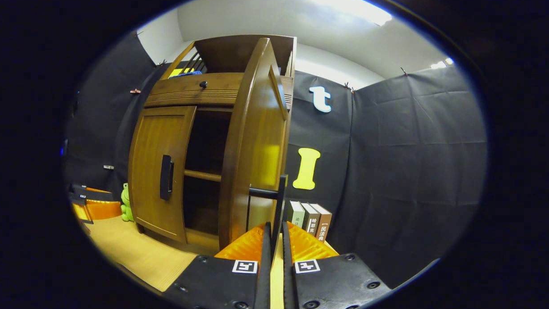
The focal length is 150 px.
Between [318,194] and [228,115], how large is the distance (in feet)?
2.724

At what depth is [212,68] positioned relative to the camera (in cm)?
78.0

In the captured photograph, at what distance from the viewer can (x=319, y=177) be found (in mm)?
946

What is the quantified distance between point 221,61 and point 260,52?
0.847m

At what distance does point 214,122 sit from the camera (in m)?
0.518

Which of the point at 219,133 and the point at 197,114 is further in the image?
the point at 219,133

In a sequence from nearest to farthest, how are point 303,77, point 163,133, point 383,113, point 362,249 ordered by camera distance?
point 163,133 < point 362,249 < point 383,113 < point 303,77

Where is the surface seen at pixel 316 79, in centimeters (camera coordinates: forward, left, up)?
(104.1, -35.8, 74.2)

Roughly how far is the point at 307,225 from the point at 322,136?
733 mm

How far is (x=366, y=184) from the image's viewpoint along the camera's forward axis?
2.616ft

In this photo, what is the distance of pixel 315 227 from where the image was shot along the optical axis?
0.410m

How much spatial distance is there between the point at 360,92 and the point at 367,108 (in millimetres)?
232

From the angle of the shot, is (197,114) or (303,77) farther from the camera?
(303,77)

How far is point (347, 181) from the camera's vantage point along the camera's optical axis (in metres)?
0.953

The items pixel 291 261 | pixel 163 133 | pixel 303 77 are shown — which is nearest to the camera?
pixel 291 261

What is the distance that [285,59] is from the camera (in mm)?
680

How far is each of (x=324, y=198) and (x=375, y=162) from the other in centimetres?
46.3

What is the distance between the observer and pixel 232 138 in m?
0.134

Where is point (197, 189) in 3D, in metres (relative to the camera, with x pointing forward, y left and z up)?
(0.635, 0.397, -0.204)

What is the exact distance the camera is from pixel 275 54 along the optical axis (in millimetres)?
643

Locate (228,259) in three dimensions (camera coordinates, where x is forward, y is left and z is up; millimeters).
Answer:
(62, 29, -74)

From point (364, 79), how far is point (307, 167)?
5.954ft

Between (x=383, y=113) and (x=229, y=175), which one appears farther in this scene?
(x=383, y=113)
